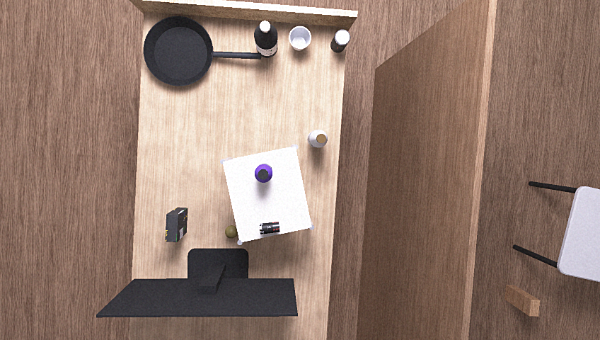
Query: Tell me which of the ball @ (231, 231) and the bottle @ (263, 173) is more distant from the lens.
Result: ball
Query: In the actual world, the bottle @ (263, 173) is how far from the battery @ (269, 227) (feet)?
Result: 0.6
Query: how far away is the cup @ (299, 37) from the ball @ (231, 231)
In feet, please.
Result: 2.4
